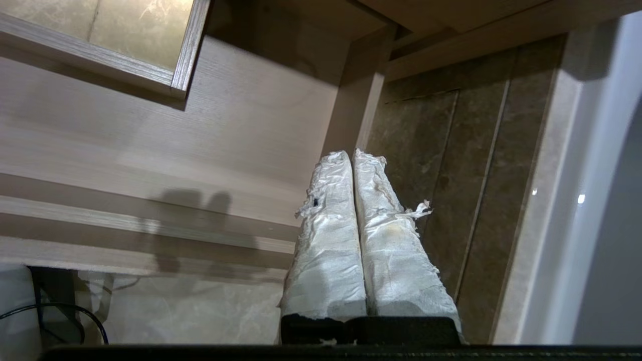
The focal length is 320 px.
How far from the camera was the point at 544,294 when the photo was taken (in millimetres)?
369

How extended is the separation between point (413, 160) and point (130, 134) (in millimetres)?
432

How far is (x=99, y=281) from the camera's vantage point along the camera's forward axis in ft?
2.20

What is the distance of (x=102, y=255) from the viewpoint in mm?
299

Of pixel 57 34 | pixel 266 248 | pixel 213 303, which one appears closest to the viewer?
pixel 57 34

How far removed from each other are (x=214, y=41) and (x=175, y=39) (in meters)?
0.26

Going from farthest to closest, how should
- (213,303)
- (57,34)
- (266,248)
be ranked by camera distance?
(213,303), (266,248), (57,34)

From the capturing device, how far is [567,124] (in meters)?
0.37

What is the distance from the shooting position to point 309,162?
56.9 centimetres

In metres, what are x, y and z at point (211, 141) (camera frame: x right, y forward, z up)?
(-0.170, 0.492, 0.058)

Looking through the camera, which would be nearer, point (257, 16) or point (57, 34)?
point (57, 34)

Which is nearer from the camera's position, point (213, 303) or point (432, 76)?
point (432, 76)

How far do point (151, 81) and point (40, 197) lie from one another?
6.87 inches

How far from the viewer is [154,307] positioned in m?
0.72

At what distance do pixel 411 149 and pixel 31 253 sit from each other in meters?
0.50

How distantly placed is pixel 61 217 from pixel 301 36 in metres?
0.41

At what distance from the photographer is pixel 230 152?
0.51 meters

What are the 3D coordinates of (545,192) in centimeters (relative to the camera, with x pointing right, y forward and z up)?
(25.7, 37.1, -1.5)

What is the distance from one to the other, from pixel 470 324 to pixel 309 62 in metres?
0.45

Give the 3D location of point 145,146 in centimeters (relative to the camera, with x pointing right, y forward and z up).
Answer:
(-24.9, 45.2, 4.6)

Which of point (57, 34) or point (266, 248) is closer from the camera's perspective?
point (57, 34)

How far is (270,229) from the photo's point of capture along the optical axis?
496 millimetres

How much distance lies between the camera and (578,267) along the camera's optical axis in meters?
0.37
